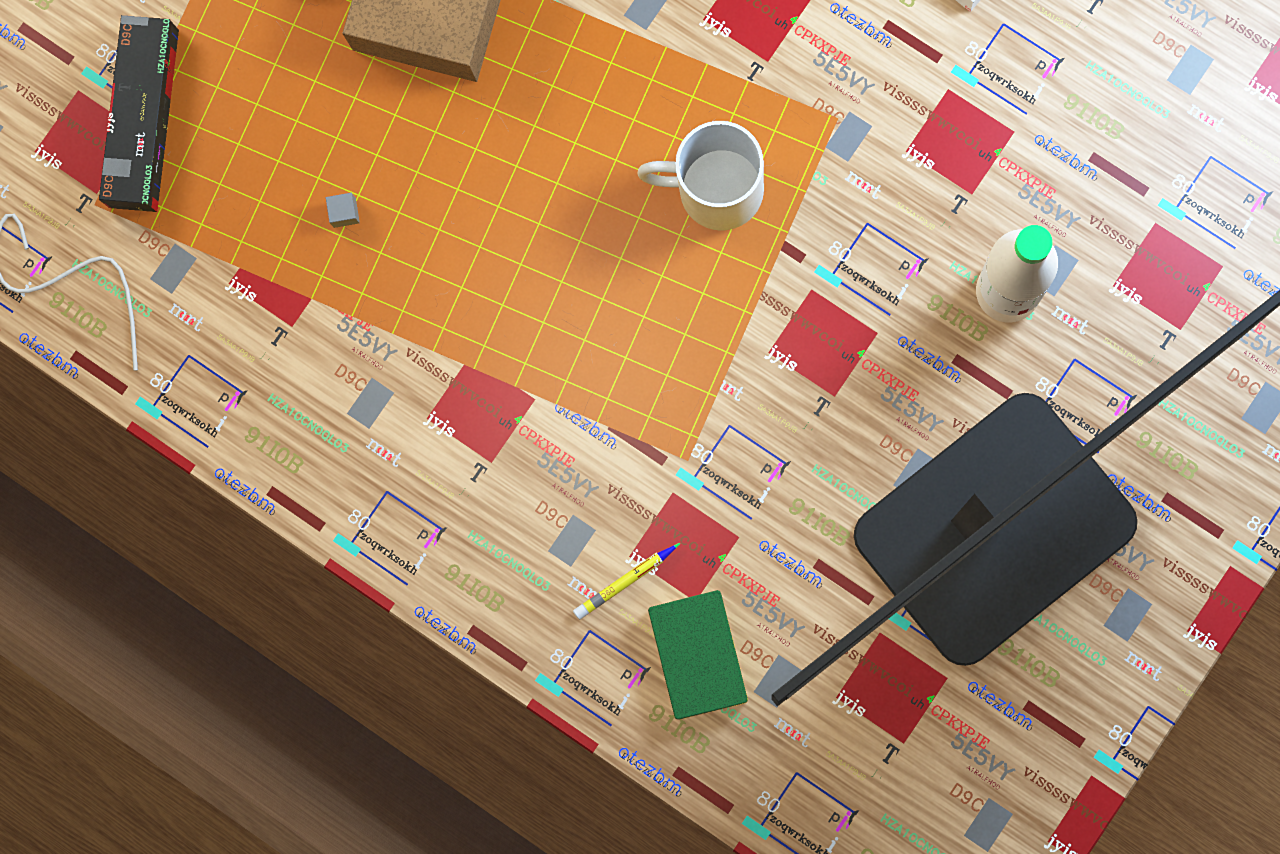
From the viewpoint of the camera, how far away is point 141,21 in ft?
7.701

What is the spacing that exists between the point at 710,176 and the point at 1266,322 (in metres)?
0.529

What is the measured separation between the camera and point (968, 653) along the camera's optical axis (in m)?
2.266

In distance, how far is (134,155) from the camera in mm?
2332

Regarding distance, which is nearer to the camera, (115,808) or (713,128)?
(713,128)

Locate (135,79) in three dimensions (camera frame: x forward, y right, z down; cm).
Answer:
(234.1, -47.2, -32.5)

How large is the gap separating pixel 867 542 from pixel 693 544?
15.9 cm

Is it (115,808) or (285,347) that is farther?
(115,808)

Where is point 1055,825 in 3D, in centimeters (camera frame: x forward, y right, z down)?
(225.4, 37.4, 35.9)

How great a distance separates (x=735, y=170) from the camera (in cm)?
233.6

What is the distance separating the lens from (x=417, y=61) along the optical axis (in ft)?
7.691

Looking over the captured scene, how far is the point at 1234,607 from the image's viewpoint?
226.9cm

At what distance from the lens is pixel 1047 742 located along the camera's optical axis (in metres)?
2.263

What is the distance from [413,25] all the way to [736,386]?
1.468ft

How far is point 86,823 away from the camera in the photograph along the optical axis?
315.9 centimetres

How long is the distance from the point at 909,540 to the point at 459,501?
0.416 meters

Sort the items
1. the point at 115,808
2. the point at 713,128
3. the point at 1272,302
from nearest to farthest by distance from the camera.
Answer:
the point at 1272,302 → the point at 713,128 → the point at 115,808

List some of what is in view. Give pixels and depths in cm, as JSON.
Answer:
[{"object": "mug", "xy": [714, 175], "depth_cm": 233.7}, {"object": "pen", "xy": [623, 582], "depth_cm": 229.0}]
